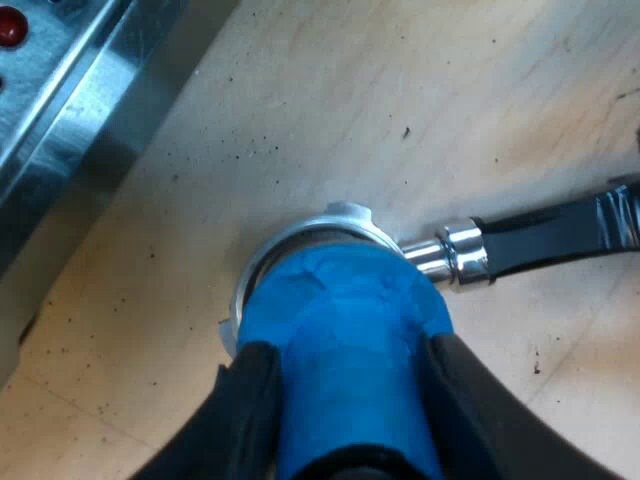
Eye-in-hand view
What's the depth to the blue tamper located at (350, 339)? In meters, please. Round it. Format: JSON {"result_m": 0.10}
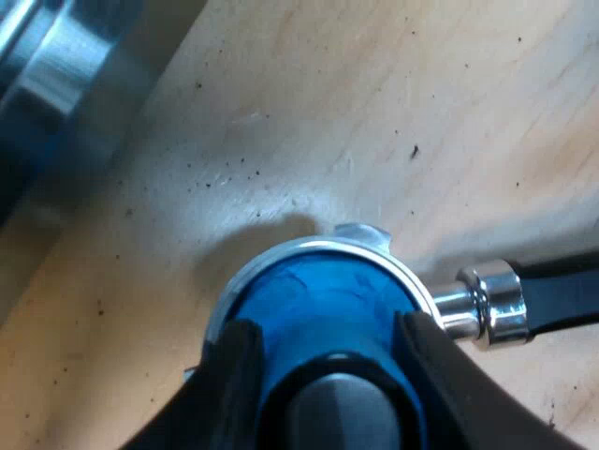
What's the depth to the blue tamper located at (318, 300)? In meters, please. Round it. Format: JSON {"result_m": 0.11}
